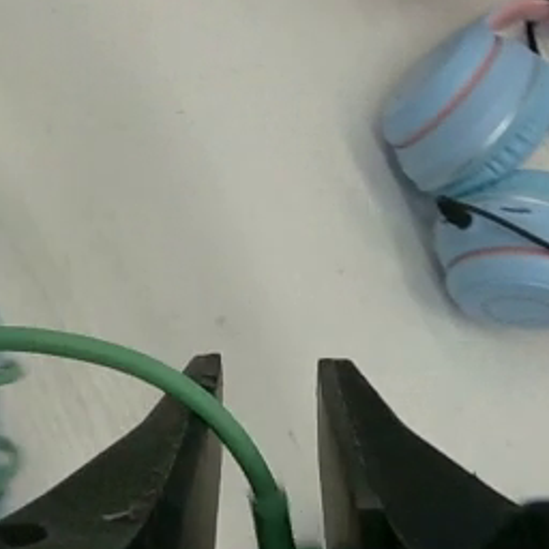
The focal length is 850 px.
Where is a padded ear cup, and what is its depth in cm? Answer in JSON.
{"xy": [472, 108], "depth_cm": 35.7}
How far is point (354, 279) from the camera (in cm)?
40.0
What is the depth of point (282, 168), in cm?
39.8
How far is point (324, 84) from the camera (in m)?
0.41
